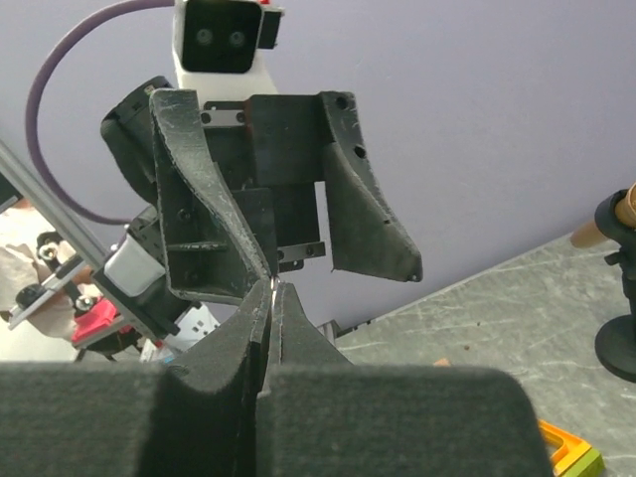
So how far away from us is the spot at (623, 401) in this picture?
56.9 cm
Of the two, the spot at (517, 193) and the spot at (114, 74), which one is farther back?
the spot at (517, 193)
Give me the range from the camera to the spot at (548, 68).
71.7 cm
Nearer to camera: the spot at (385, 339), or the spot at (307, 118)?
the spot at (307, 118)
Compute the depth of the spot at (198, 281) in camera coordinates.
20.8 cm
